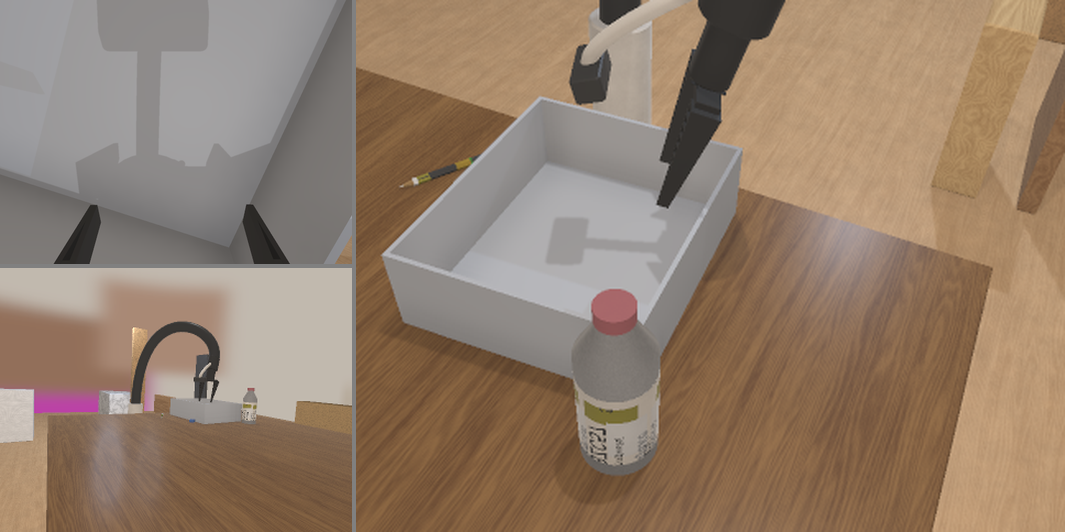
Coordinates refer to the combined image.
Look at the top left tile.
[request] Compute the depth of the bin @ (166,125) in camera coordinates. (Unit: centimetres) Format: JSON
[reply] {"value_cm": 17.2}
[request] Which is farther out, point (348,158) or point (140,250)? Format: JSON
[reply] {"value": "point (140,250)"}
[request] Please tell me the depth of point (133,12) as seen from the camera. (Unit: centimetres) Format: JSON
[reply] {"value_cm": 15.6}
